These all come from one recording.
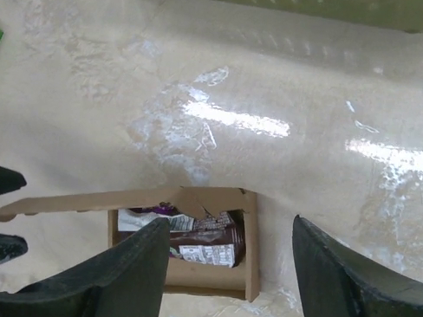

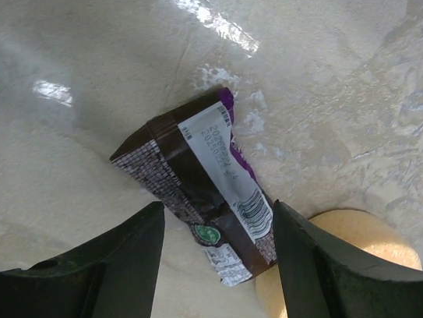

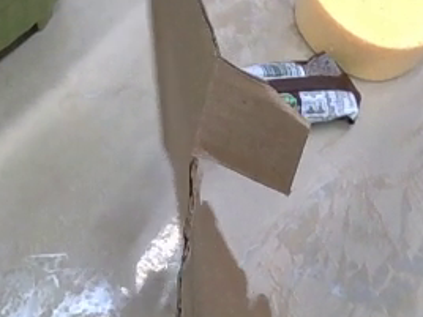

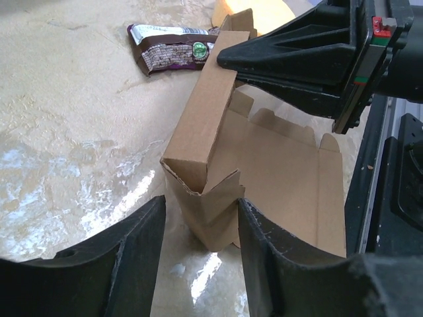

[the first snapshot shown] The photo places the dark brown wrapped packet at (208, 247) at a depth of 26.4 cm.
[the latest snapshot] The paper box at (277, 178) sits 24.3 cm from the camera.
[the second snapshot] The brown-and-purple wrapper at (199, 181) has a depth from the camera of 14.1 cm.
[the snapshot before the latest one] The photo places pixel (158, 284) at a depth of 35.2 cm.
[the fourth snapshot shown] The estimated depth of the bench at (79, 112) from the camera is 19.9 cm.
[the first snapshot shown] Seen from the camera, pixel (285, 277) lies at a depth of 25.7 cm.
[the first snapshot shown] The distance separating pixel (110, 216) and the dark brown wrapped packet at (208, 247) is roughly 10.2 cm.
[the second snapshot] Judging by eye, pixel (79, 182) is 15.2 cm from the camera.
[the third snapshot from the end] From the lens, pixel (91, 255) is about 8.1 cm away.
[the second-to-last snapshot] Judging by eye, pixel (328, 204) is 40.5 cm from the camera.
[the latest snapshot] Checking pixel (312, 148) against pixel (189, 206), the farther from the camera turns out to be pixel (312, 148).
